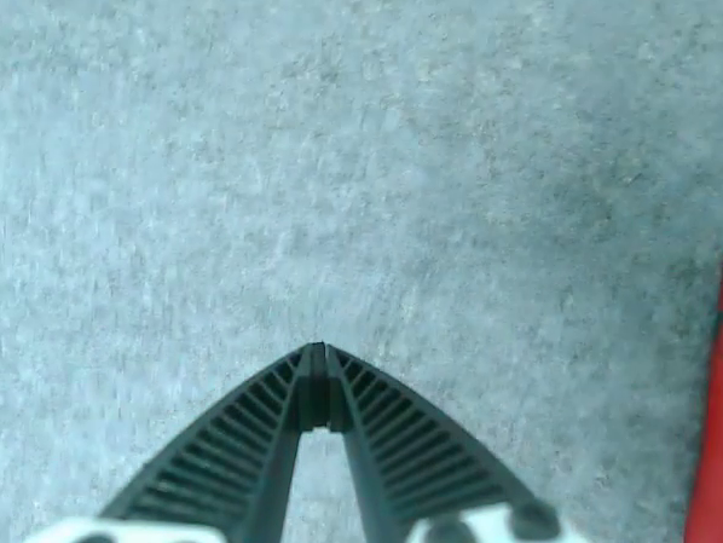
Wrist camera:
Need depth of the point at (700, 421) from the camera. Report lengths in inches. 10.8 in
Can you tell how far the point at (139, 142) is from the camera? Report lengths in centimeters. 34.3 cm
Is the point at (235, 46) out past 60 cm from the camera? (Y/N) N
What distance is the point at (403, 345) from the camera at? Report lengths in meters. 0.303 m
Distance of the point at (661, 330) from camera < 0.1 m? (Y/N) N
